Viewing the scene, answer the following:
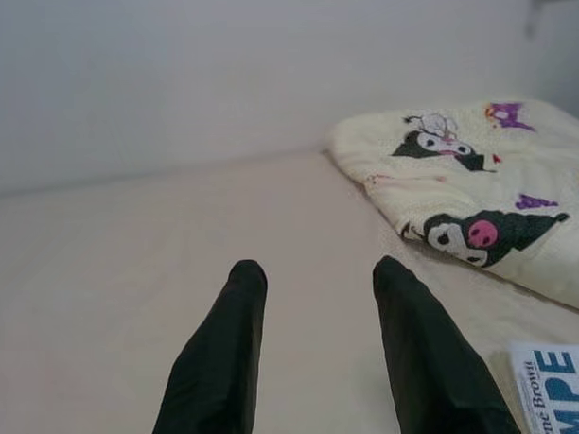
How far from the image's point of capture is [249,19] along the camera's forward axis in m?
0.820

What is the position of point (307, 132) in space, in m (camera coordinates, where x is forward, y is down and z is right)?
(0.968, -0.213, 0.045)

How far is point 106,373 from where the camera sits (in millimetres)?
519

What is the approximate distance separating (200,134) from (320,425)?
691mm

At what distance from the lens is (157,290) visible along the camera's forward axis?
2.075ft

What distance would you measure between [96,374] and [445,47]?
3.209 ft

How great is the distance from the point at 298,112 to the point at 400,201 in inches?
14.67

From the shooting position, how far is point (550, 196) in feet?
2.269

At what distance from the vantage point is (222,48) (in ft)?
2.741

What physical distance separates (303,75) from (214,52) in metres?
0.207

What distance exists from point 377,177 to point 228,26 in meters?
0.452

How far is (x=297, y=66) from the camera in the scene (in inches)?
34.69

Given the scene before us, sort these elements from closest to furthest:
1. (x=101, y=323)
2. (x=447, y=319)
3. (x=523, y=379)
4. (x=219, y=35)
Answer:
(x=447, y=319), (x=523, y=379), (x=101, y=323), (x=219, y=35)

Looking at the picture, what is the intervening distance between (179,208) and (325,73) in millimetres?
460

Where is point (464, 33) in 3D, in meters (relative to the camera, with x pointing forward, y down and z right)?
(0.908, -0.441, 0.419)

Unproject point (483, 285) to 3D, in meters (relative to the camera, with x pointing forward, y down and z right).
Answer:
(0.589, 0.105, 0.300)

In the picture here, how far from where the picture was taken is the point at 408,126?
903 mm

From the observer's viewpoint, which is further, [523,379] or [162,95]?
[162,95]

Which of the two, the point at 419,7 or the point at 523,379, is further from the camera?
the point at 419,7

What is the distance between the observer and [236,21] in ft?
2.679

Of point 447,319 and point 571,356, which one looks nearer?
point 447,319

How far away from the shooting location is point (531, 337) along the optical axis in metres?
0.511

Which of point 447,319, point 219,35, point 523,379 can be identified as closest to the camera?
point 447,319
